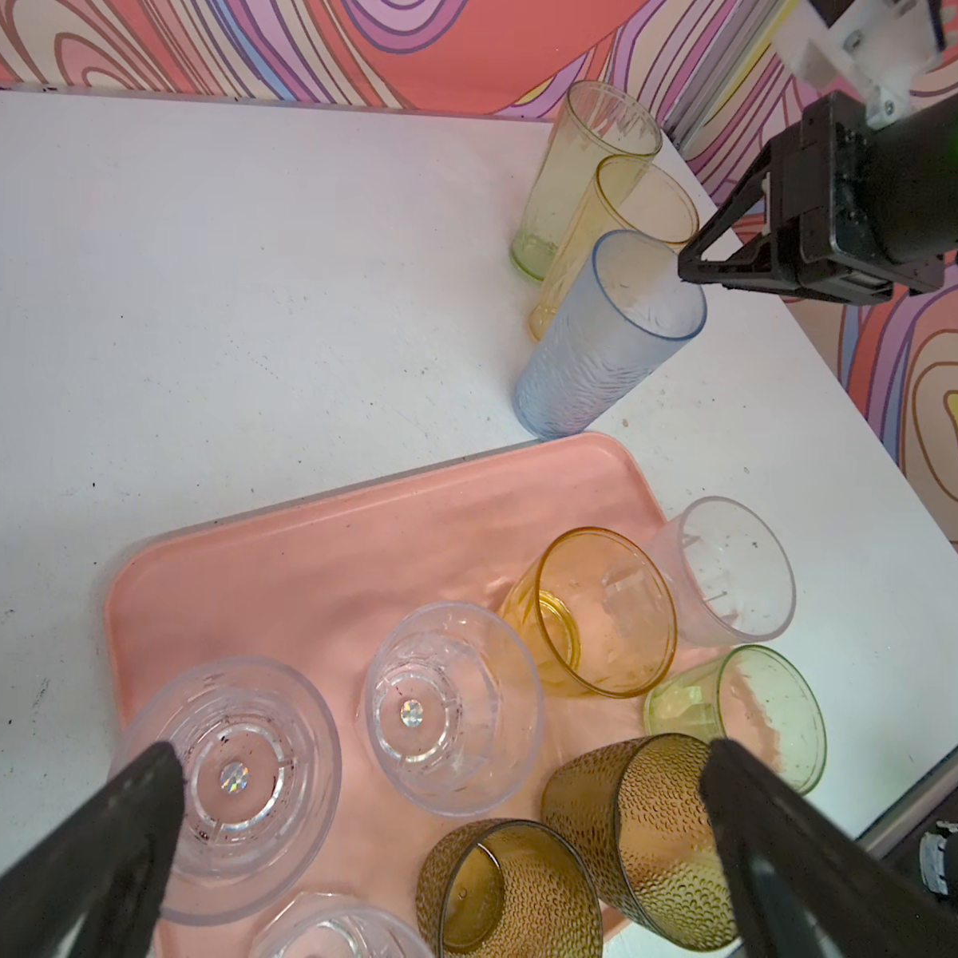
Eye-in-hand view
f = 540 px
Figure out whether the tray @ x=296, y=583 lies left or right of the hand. Left.
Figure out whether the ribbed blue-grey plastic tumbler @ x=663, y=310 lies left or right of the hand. Right.
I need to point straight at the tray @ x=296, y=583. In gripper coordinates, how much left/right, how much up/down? Left 0.087 m; down 0.117 m.
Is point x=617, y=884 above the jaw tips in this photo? No.
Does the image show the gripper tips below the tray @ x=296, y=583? Yes.
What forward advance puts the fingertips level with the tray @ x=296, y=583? 0.199 m.
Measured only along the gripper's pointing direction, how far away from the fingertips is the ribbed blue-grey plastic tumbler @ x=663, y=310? 0.322 m.
